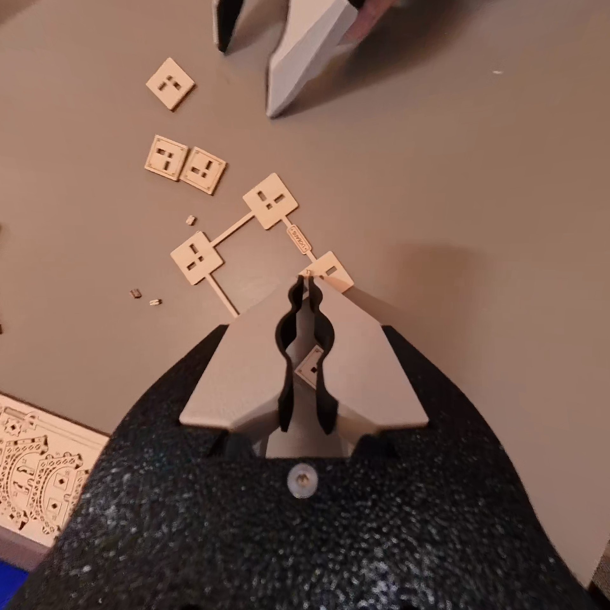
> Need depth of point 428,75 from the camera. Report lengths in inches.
Around 6 in.
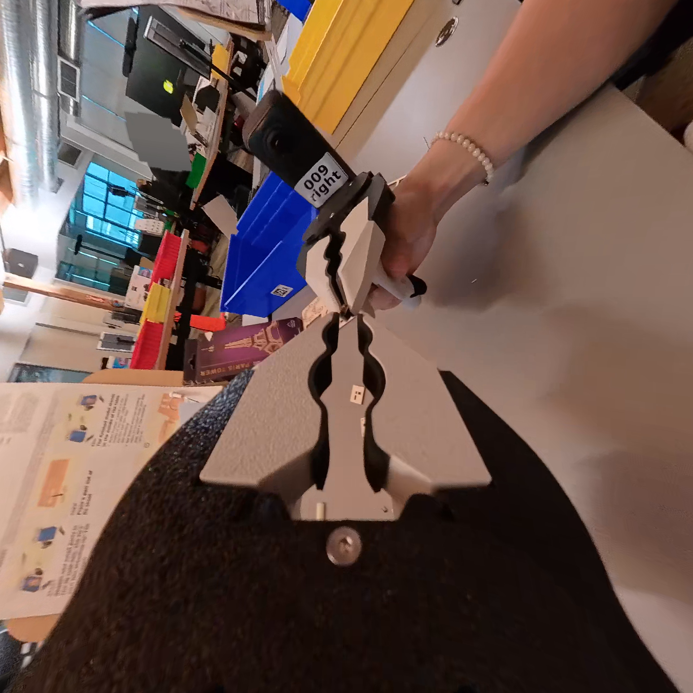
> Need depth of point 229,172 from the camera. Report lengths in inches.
Around 125 in.
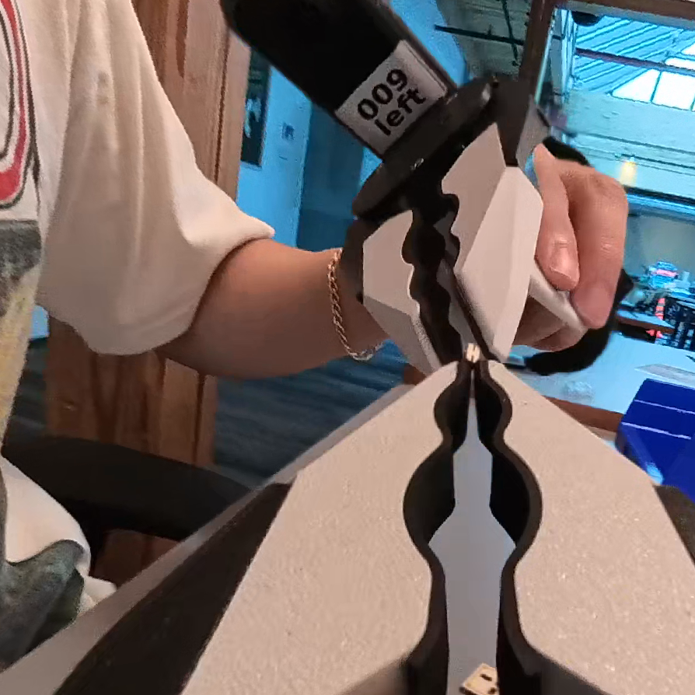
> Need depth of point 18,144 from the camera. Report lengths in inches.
Around 12 in.
